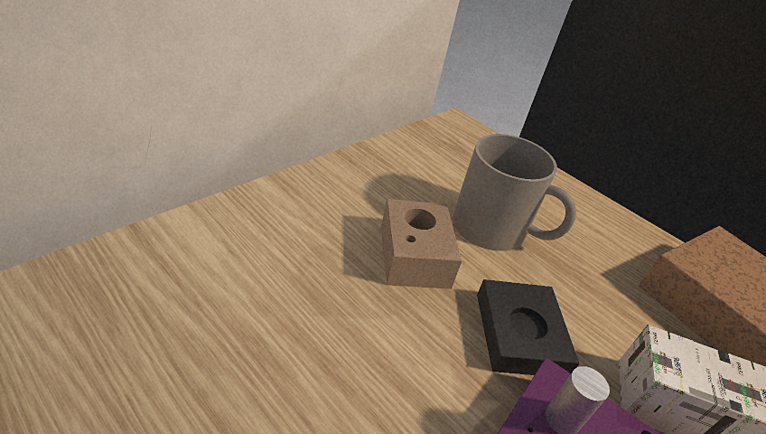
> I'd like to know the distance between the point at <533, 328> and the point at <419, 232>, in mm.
131 millimeters
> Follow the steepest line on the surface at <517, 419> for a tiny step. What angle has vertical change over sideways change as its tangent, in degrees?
0°
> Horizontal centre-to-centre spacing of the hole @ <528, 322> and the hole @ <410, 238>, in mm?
125 millimeters
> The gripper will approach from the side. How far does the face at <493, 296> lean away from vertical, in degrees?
90°
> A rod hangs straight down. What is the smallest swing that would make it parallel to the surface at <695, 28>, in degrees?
0°
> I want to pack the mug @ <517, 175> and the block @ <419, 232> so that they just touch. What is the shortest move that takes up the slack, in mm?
22 millimeters
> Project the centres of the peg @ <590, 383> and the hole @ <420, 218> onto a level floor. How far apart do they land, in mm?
214 millimeters
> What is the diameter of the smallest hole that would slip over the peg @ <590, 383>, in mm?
24 millimeters
